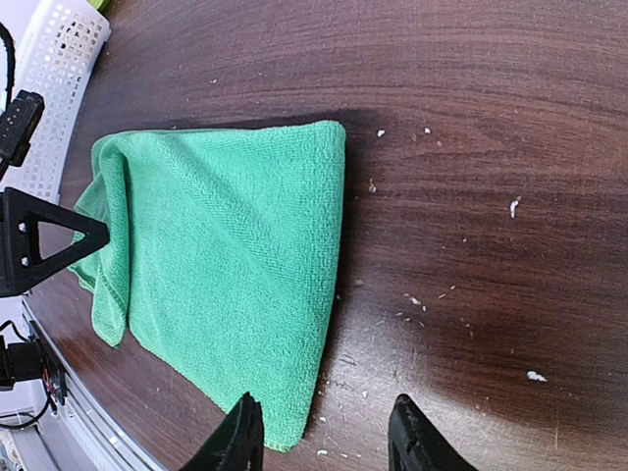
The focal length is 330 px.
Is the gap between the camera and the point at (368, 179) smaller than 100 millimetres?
no
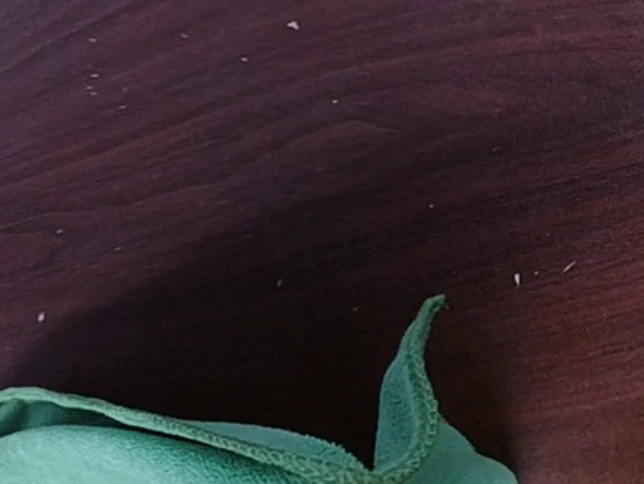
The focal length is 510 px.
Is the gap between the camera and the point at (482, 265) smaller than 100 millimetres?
no
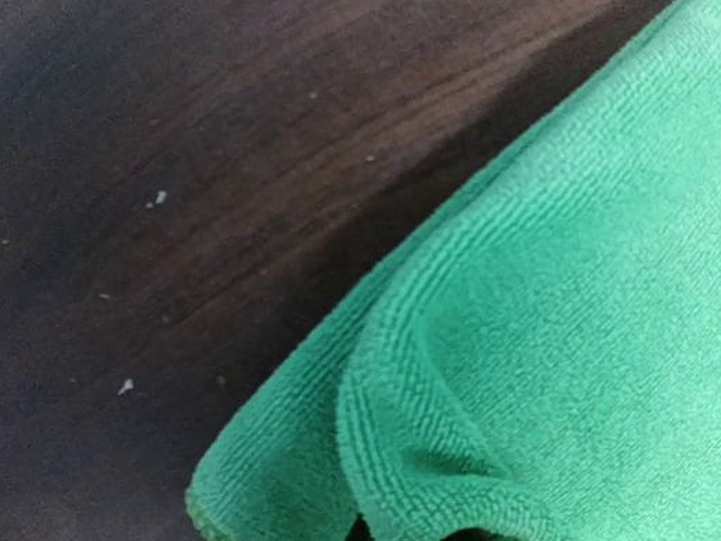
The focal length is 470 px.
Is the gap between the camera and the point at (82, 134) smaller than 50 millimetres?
no
